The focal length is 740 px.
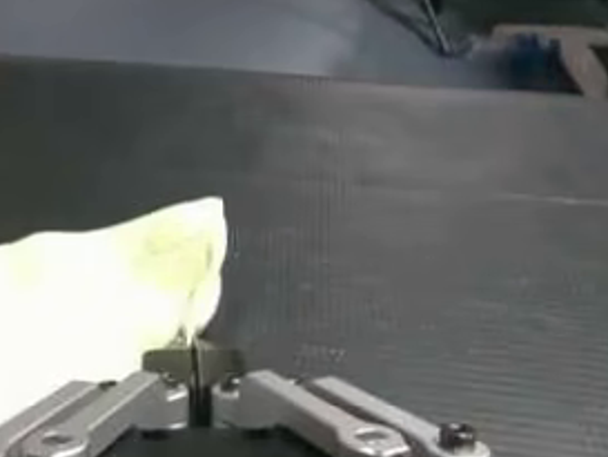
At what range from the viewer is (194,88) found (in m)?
0.334

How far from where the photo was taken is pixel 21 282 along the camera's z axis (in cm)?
24.0

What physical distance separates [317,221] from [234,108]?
7.8 cm

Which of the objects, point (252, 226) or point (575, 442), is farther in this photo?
point (252, 226)

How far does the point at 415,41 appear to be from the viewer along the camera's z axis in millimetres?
1982

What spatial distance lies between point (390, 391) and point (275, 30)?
1.864m

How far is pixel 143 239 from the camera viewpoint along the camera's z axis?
0.264 metres

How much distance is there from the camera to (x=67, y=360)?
0.788 ft

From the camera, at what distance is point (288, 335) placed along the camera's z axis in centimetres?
23.7

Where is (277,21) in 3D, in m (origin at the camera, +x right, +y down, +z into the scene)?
(-0.078, -0.576, 2.038)

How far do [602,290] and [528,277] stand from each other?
22mm

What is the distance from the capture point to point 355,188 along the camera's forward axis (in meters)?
0.291

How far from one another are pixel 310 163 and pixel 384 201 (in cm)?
3.4

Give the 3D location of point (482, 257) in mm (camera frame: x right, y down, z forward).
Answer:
(59, 10, 271)

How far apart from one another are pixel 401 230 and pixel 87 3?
2.039m

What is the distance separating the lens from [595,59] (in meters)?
1.891

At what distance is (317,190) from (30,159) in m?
0.117

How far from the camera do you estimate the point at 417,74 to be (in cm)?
185.3

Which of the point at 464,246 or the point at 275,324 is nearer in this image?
the point at 275,324

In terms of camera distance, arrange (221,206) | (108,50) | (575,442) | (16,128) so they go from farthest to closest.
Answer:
1. (108,50)
2. (16,128)
3. (221,206)
4. (575,442)

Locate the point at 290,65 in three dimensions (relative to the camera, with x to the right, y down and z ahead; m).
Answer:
(-0.039, -0.411, 1.867)

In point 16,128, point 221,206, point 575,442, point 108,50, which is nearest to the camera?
point 575,442
